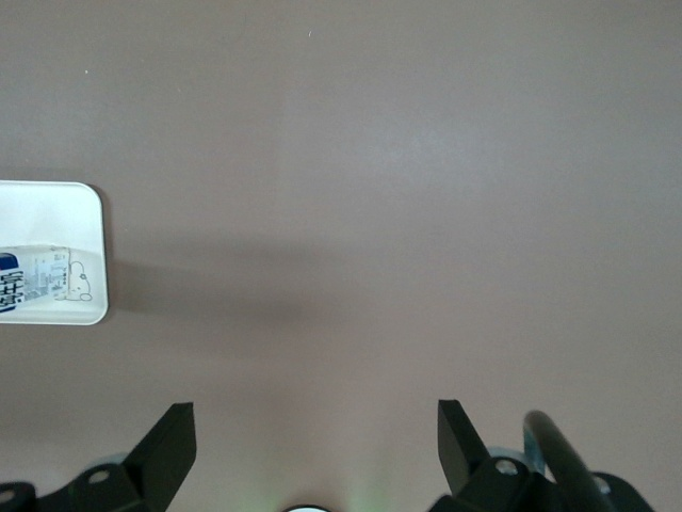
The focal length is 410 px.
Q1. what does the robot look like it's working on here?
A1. It seems to be putting a printed package into a tray or taking it out.

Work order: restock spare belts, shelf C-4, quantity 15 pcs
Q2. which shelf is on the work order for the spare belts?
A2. The spare belts are on shelf C-4.

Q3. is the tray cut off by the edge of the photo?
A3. Yes, on the left

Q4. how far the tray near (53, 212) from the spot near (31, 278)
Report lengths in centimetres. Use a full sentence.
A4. The actual distance between the tray near (53, 212) and the spot near (31, 278) is close to 12 cm.

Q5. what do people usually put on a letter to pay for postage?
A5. A stamp

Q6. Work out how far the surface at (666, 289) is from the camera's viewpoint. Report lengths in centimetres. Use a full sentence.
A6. From the lens, the surface at (666, 289) is about 63 cm away.

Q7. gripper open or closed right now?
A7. Open

